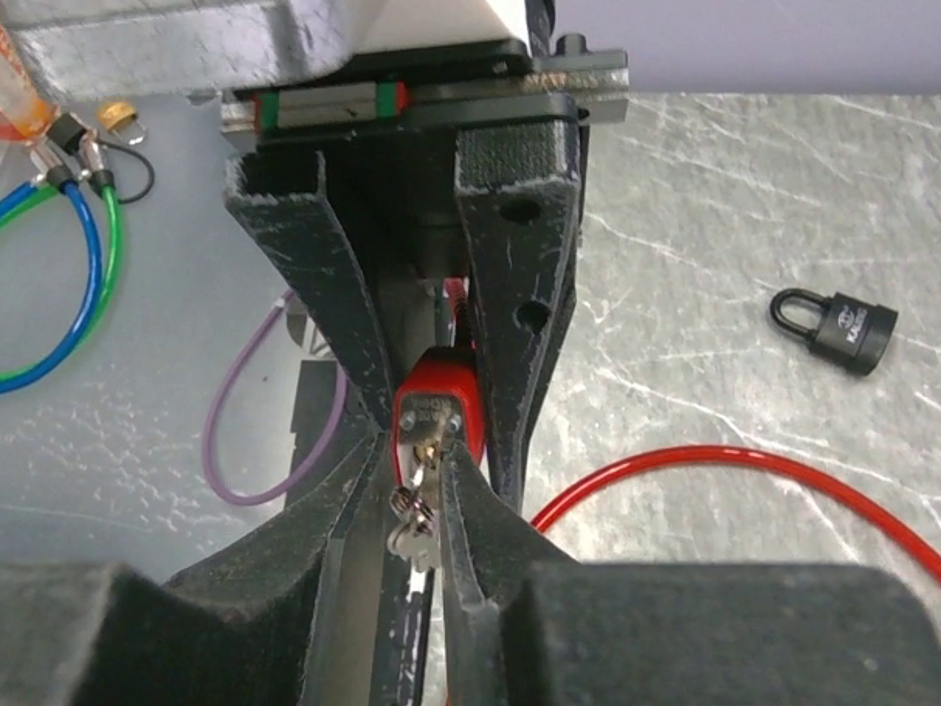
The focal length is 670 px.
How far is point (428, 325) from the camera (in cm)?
19.2
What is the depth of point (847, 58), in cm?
63.4
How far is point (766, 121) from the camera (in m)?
0.644
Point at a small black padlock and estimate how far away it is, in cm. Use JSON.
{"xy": [851, 337], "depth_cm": 52.2}
